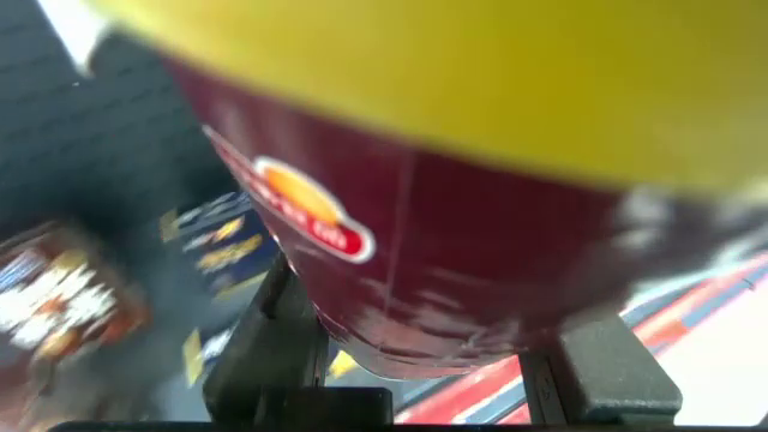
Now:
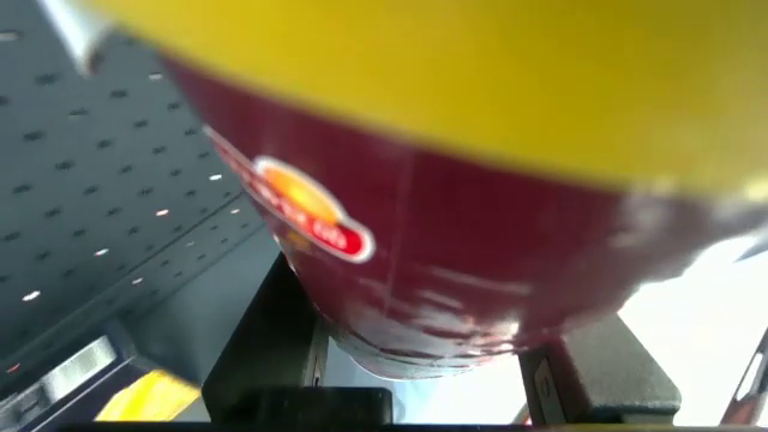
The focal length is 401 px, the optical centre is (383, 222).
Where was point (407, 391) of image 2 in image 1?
hidden
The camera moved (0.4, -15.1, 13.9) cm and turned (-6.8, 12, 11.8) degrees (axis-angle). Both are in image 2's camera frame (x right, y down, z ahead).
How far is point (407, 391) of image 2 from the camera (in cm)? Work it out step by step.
Same point in image 1: hidden, so can't triangulate
Estimated depth ≈ 32.1 cm
